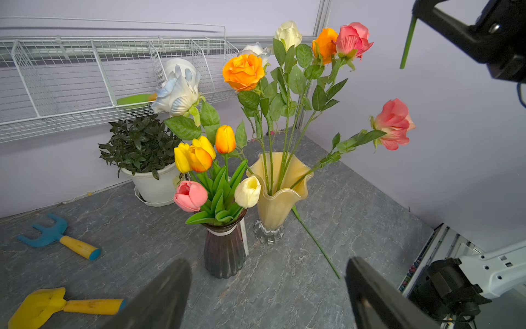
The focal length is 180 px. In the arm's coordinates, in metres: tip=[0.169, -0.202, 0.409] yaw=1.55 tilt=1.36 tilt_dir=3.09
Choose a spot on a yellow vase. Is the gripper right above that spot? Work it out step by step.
Yellow vase: at (274, 206)
Where the gripper would land: below the picture
Error right in the picture ~ 0.049 m
Error up in the picture ~ 0.216 m
Picture right, in the arm's axes = (cos(yaw), sin(yaw)) = (cos(1.55), sin(1.55)) = (0.021, 1.000)
Picture up, in the arm's axes = (-sin(yaw), cos(yaw)) = (-1.000, 0.021)
Move = error right * picture right + error up * picture up = 0.049 * (0.021, 1.000) + 0.216 * (-1.000, 0.021) = (-0.215, 0.054) m
Target = tip + move = (0.169, -0.202) + (-0.215, 0.054) = (-0.046, -0.148) m
Distance to move = sqrt((-0.215)**2 + 0.054**2) = 0.222 m
Lined up (within 0.02 m)? 0.222 >= 0.02, so no
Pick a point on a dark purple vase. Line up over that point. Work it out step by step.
Dark purple vase: at (225, 256)
Where the gripper would land: below the picture
Error right in the picture ~ -0.049 m
Error up in the picture ~ 0.145 m
Picture right, in the arm's axes = (cos(yaw), sin(yaw)) = (cos(1.55), sin(1.55)) = (0.021, 1.000)
Picture up, in the arm's axes = (-sin(yaw), cos(yaw)) = (-1.000, 0.021)
Move = error right * picture right + error up * picture up = -0.049 * (0.021, 1.000) + 0.145 * (-1.000, 0.021) = (-0.146, -0.046) m
Target = tip + move = (0.169, -0.202) + (-0.146, -0.046) = (0.023, -0.248) m
Distance to move = sqrt((-0.146)**2 + (-0.046)**2) = 0.153 m
Lined up before the move (within 0.02 m)? 0.153 >= 0.02, so no
